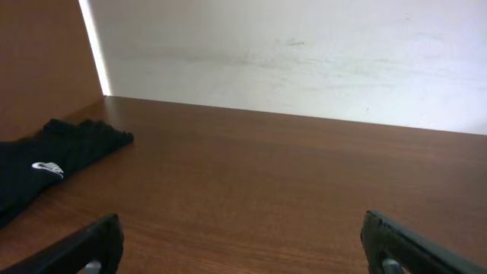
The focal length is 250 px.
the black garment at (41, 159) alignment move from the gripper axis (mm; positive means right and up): [-316, -126]
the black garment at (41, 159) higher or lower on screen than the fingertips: higher
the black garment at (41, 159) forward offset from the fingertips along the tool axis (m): 0.26
